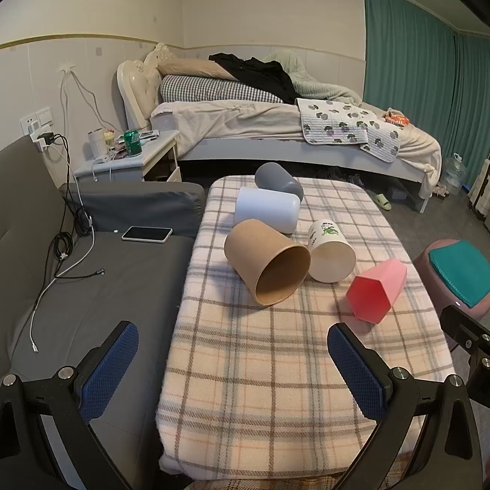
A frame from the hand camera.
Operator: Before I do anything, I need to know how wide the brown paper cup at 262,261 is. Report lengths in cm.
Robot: 7.3 cm.
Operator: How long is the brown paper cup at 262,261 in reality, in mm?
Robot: 116 mm.
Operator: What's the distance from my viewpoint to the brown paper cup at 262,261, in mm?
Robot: 247 mm.
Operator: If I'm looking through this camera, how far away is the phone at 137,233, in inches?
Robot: 28.2 in.
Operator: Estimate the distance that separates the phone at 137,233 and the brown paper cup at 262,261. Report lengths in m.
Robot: 0.588 m.
